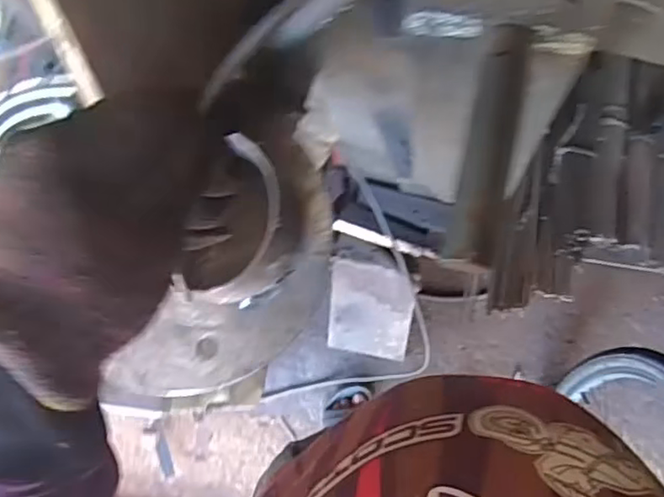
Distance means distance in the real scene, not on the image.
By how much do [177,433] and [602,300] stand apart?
3.072ft

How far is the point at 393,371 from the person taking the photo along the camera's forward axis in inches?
50.65

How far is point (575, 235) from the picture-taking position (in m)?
0.849

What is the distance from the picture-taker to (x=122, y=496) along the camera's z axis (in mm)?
1298

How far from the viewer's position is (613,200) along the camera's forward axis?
2.855 ft

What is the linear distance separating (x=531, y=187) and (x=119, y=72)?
0.628 metres

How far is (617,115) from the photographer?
0.891 metres

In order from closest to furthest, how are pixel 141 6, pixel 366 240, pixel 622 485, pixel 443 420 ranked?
pixel 622 485, pixel 443 420, pixel 141 6, pixel 366 240

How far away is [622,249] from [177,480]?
979 millimetres

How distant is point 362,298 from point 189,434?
0.521 meters

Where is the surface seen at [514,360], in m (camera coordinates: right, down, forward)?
(0.378, 0.233, 1.268)

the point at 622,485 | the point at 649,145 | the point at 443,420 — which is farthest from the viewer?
the point at 649,145

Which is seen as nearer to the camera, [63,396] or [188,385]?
[63,396]

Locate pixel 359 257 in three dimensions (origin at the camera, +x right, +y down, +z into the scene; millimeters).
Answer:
(49, 18, 1087)

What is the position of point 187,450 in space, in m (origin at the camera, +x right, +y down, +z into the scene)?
(-0.310, 0.436, 1.337)

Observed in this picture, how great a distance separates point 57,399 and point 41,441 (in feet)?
0.062

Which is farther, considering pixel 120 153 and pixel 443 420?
pixel 443 420

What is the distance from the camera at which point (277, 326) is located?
1.580ft

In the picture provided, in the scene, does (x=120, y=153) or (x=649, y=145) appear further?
(x=649, y=145)

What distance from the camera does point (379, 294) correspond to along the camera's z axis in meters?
1.113

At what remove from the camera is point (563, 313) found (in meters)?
1.253

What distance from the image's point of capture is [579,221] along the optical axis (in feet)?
2.821

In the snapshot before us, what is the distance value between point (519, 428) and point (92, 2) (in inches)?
14.53
